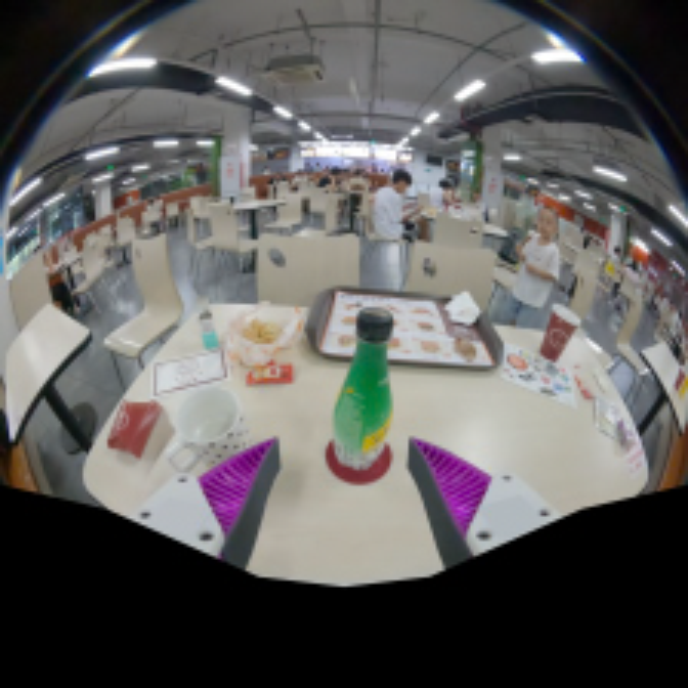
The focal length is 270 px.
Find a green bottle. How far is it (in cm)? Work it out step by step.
Location: (363, 403)
Edges: (342, 388), (388, 388)
Span in the image = 388 - 342 = 46 px
Real span ~ 4.1 cm
Depth = focal length * real span / span in the image = 270 * 4.1 / 46 = 24.1 cm
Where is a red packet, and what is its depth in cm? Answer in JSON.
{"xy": [133, 428], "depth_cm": 29.0}
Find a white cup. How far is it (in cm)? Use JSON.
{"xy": [210, 425], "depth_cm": 33.9}
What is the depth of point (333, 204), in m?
2.558
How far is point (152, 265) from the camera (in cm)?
107.3
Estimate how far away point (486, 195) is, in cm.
489.2
